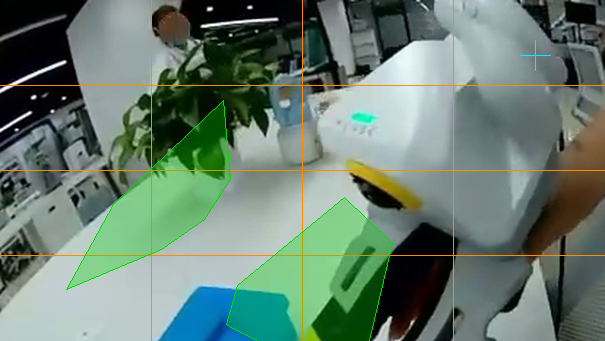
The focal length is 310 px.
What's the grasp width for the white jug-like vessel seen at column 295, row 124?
8.7 cm
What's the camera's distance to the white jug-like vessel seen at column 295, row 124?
67.8 cm
